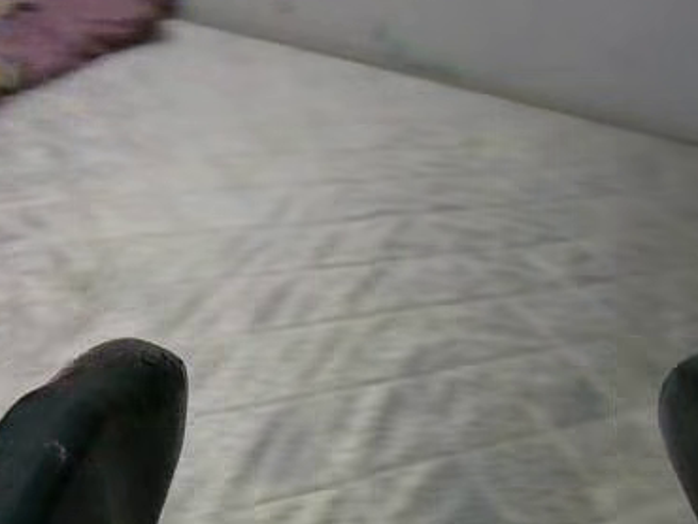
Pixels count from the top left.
Question: Which one's nearer, the spot at pixel column 521, row 455 or the spot at pixel column 191, row 164?
Answer: The spot at pixel column 521, row 455, by the look of it.

Question: Give me the difference in range between the spot at pixel column 485, row 223 and the spot at pixel column 470, row 327, the first being farther. Use centimeters.
Answer: Around 19.2 centimeters deeper.

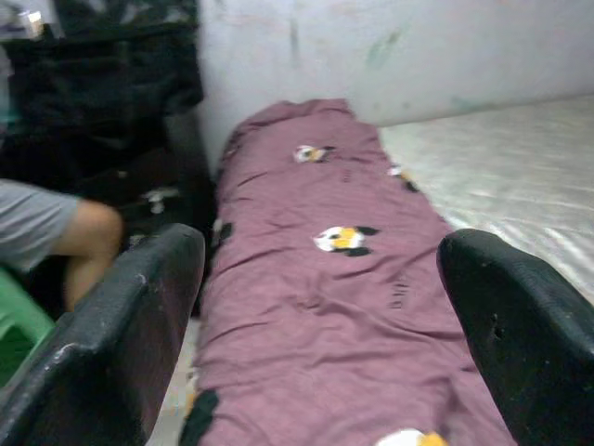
Question: Which one's nearer, the spot at pixel column 183, row 280 or the spot at pixel column 91, row 144?
Answer: The spot at pixel column 183, row 280, by the look of it.

Question: Give me the difference in range between the spot at pixel column 84, row 73 and the spot at pixel column 140, row 329, the first being farther. Use centimeters.
Answer: Around 83.6 centimeters deeper.

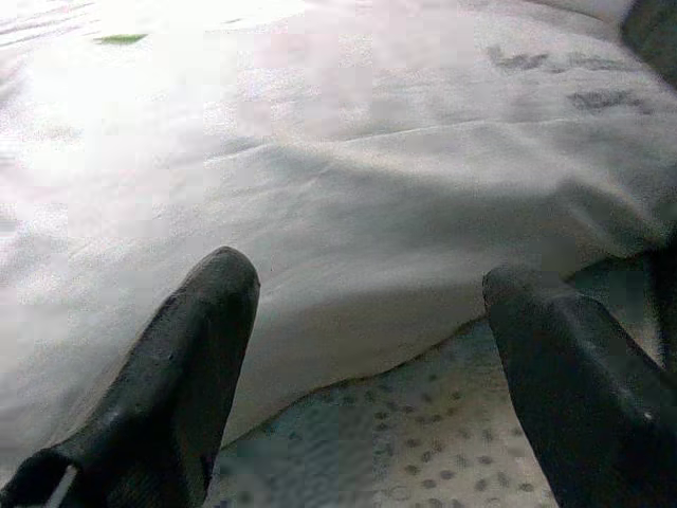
Question: Which one's nearer, the spot at pixel column 145, row 469 or the spot at pixel column 350, row 176?
Answer: The spot at pixel column 145, row 469, by the look of it.

Question: Give me the difference in range between the spot at pixel column 23, row 216 and the spot at pixel column 44, row 396, the first being farther. Use centimeters.
Answer: Around 2.6 centimeters deeper.

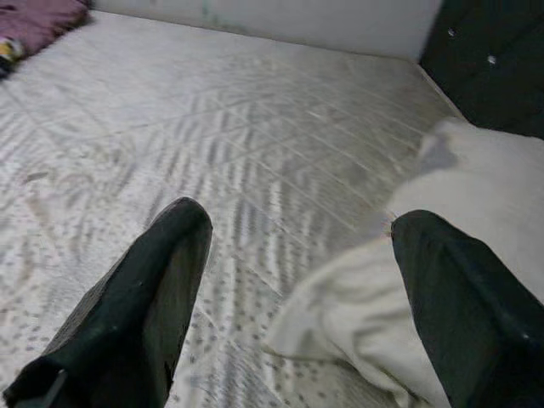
Question: Which one's nearer, the spot at pixel column 464, row 282 or the spot at pixel column 19, row 132?
Answer: The spot at pixel column 464, row 282, by the look of it.

Question: Give me the difference in range between the spot at pixel column 346, row 91 and the spot at pixel column 154, row 193, the first being farther. Use centimeters.
Answer: Around 44.8 centimeters deeper.

